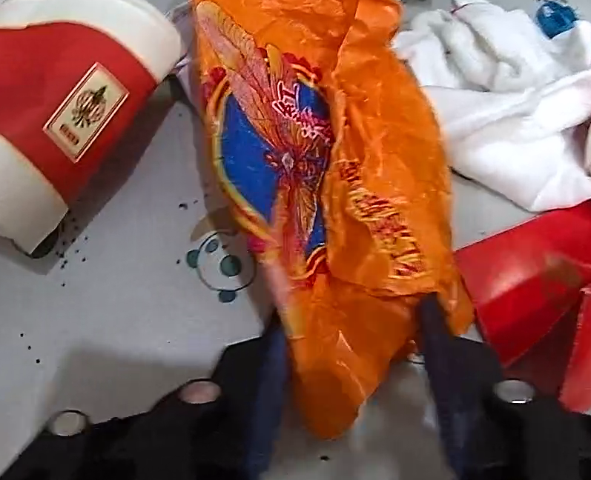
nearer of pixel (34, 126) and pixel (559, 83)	pixel (34, 126)
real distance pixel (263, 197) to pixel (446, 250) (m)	0.05
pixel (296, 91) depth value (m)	0.12
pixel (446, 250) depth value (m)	0.12
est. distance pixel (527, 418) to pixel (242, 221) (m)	0.08
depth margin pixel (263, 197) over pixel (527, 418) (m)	0.05
